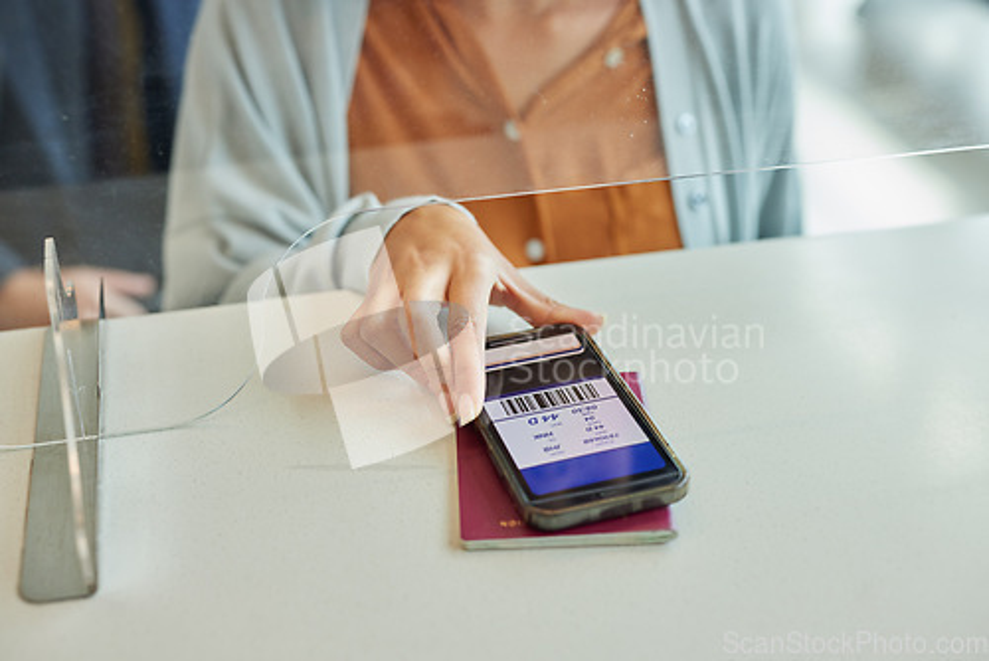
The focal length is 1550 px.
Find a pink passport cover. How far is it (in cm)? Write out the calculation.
Position in the image: (501, 507)
Endpoints: (459, 489), (669, 515)
Apparent span = sqrt((669 - 459)^2 + (515 - 489)^2) = 212 px
Actual span ≈ 9.0 cm
Depth = focal length * actual span / apparent span = 1550 * 9.0 / 212 = 65.8 cm
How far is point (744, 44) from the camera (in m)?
0.74
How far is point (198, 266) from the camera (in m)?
0.74
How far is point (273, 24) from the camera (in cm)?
81.0
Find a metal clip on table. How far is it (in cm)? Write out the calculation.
Position in the image: (64, 454)
Endpoints: (52, 240), (60, 600)
Apparent span = sqrt((60 - 52)^2 + (600 - 240)^2) = 360 px
Actual span ≈ 15.8 cm
Depth = focal length * actual span / apparent span = 1550 * 15.8 / 360 = 68.0 cm
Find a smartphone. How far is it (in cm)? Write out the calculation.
Position in the image: (570, 432)
Endpoints: (491, 339), (637, 509)
Apparent span = sqrt((637 - 491)^2 + (509 - 339)^2) = 224 px
Actual span ≈ 9.7 cm
Depth = focal length * actual span / apparent span = 1550 * 9.7 / 224 = 67.1 cm
